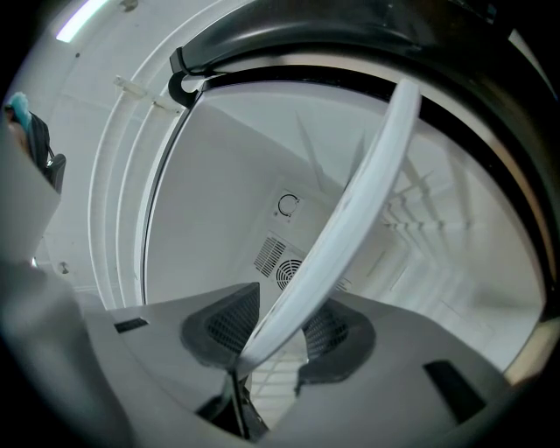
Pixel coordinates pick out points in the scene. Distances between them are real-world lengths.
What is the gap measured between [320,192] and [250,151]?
142 mm

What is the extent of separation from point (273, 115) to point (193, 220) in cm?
15.3

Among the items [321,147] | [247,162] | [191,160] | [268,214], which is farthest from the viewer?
[268,214]

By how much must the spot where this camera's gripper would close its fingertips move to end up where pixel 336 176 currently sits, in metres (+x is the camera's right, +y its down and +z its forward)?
(0.064, -0.099, 0.019)

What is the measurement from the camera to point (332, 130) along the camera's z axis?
0.067 meters

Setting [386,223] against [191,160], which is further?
[386,223]

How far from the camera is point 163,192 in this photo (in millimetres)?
109

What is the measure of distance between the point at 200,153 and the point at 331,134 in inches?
5.03

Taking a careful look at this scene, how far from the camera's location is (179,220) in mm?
138

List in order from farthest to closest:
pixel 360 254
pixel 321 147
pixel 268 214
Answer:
1. pixel 268 214
2. pixel 360 254
3. pixel 321 147

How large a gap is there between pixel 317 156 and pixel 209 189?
13.2cm

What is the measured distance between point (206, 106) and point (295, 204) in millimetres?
211

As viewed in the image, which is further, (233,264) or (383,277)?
(233,264)

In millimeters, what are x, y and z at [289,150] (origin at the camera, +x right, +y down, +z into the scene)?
(9, -72, 124)

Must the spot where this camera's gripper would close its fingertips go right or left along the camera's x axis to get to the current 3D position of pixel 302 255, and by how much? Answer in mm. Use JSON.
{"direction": "right", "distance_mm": 49}

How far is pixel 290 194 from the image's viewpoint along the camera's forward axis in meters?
0.264

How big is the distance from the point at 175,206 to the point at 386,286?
35.2cm

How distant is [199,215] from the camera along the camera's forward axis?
0.160 metres

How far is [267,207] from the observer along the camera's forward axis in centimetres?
28.1

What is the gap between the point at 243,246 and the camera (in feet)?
0.969

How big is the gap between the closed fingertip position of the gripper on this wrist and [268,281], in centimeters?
19.4

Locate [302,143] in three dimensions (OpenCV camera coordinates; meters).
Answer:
(0.018, -0.065, 0.099)

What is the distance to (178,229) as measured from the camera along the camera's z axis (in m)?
0.143

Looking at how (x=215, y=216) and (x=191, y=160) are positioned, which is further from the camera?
(x=215, y=216)

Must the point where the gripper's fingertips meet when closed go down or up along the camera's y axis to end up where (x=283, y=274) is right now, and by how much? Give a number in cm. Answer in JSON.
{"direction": "down", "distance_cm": 5.5}

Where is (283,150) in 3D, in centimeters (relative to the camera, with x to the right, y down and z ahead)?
(0.3, -7.6, 13.1)

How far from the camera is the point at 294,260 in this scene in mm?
253
